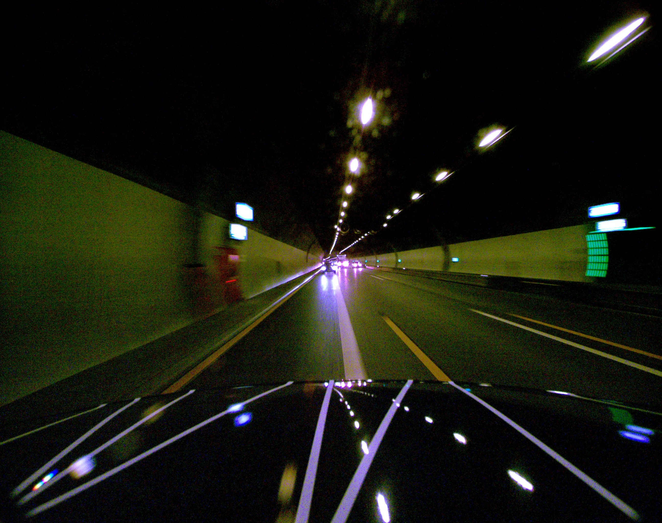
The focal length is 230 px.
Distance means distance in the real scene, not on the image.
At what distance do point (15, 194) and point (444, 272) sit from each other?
29.0 meters

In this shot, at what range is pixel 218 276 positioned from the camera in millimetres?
7650

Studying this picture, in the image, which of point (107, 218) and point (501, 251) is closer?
point (107, 218)

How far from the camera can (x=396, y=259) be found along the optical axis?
46357 millimetres

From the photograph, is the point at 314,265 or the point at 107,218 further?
the point at 314,265

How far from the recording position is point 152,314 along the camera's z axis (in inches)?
186

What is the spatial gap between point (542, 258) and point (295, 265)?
19079mm

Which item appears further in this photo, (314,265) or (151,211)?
(314,265)

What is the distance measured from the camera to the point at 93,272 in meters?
3.71

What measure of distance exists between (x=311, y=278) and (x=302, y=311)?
15.4 m

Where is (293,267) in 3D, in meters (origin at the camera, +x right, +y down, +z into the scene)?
(-3.74, 0.30, 22.16)

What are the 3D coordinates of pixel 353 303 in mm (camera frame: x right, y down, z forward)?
(881, 1673, 9858)

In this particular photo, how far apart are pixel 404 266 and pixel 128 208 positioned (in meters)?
40.5

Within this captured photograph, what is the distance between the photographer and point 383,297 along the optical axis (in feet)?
37.1

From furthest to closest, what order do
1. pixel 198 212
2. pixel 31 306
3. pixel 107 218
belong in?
pixel 198 212 > pixel 107 218 > pixel 31 306

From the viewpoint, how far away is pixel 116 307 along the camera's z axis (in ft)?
13.1

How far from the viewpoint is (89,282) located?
364cm

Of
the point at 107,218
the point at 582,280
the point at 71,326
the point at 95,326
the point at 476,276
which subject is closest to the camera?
the point at 71,326

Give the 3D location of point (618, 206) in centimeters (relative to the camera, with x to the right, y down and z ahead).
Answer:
(1222, -245, 993)

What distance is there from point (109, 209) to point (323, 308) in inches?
244

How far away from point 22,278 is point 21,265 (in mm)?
163

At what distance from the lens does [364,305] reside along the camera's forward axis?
30.8ft

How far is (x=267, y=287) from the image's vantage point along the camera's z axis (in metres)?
12.6
